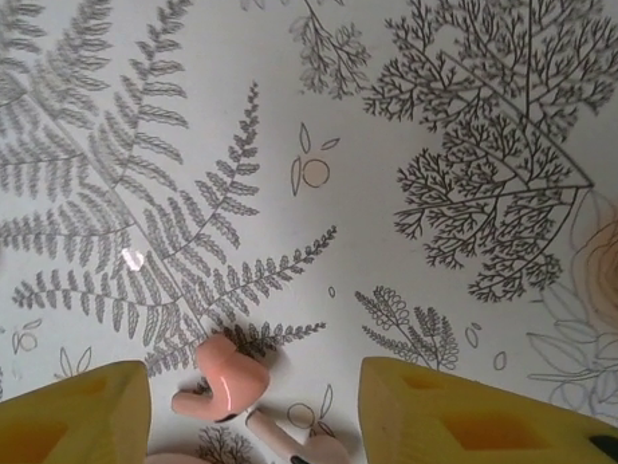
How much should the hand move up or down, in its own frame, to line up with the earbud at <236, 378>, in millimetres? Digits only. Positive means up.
-36
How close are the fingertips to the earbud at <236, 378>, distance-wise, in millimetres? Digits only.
51
